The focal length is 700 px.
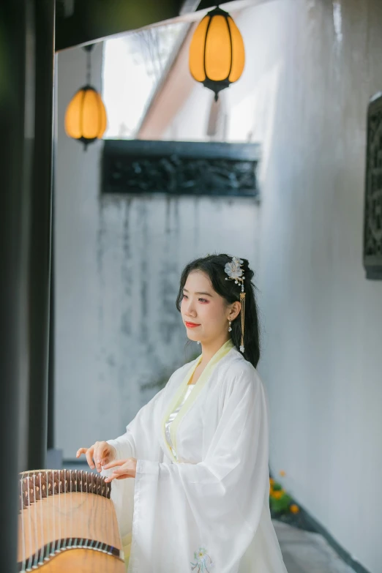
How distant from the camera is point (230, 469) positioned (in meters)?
2.09

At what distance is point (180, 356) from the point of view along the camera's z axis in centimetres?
557

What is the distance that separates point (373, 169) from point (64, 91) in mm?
3045

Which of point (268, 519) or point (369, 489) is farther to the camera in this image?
point (369, 489)

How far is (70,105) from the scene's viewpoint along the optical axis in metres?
5.07

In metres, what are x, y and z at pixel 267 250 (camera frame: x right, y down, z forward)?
(0.59, -0.28, 5.42)

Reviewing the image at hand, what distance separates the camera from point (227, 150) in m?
5.48

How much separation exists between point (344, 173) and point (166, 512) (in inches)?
92.3

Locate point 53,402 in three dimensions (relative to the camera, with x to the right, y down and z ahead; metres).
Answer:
(-1.07, 0.91, 5.46)

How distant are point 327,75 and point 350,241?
3.55 ft

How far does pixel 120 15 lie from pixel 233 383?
2.38 m

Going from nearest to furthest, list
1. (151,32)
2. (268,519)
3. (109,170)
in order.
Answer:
(268,519) < (109,170) < (151,32)

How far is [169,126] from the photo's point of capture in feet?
32.3

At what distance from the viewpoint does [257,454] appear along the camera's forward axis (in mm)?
2156

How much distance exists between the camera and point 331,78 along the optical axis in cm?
402

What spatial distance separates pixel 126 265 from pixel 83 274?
35 cm

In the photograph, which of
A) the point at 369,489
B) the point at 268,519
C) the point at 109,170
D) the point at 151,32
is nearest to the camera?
the point at 268,519

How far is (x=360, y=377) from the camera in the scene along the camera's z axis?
3.50 meters

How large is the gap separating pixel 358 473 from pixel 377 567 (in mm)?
470

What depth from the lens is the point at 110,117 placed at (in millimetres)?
6602

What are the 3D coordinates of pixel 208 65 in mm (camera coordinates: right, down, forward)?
(98, -1203, 3799)

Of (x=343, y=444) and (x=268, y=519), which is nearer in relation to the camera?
(x=268, y=519)

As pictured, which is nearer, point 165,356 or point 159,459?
point 159,459
